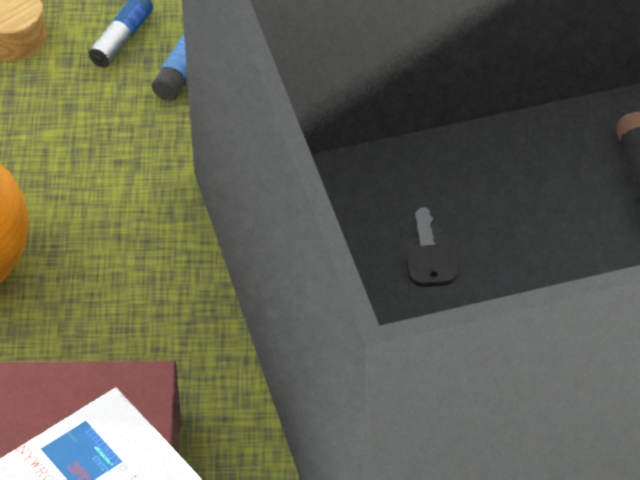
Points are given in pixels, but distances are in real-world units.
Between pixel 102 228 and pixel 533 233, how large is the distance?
0.22 m

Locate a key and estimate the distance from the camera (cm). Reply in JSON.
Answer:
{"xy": [430, 257], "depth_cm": 107.3}

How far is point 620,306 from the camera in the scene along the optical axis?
793 millimetres

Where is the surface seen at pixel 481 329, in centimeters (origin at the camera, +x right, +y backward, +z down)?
(6.0, -77.9, 3.3)

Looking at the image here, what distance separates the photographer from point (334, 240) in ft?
2.62

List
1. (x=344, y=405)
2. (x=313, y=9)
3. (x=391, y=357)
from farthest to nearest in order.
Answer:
(x=313, y=9), (x=344, y=405), (x=391, y=357)

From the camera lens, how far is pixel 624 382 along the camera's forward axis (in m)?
0.83

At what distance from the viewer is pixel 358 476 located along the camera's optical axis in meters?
0.84

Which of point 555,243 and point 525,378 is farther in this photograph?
point 555,243

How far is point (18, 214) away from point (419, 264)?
0.666ft

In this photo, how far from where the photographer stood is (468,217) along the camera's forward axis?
109.5cm

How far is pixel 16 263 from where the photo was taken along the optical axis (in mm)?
1050

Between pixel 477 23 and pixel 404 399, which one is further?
pixel 477 23

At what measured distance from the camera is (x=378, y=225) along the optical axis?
3.582 feet

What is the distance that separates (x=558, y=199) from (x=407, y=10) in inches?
5.12

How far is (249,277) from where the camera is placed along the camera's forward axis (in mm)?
1008

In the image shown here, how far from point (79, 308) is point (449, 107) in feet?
0.75

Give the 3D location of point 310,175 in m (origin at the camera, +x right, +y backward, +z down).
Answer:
(-0.004, -0.821, -0.025)
